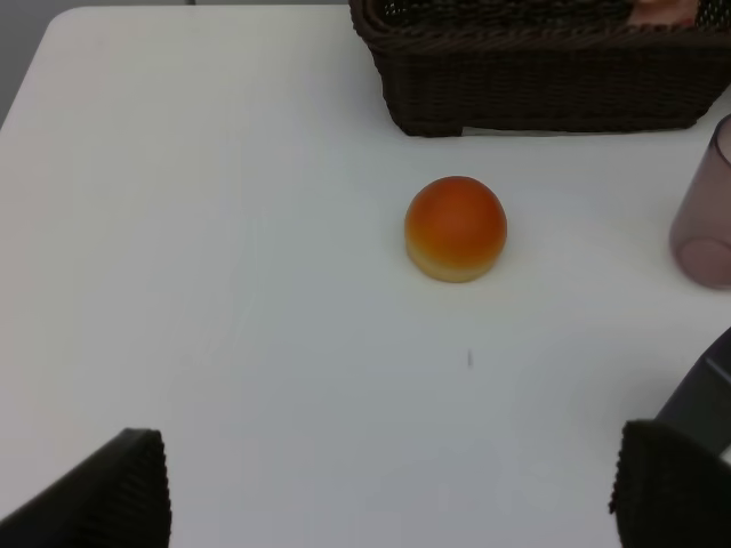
I need to move sideways to line up with the fruit at pixel <456, 228>, and the move is 5.0 cm to the right.
I need to move sideways to line up with the brown basket at pixel <548, 91>, and the move is 12.2 cm to the right.
On the wrist cam picture, the brown basket at pixel <548, 91> is away from where the fingers aim, vertically, by 0.6 cm up.
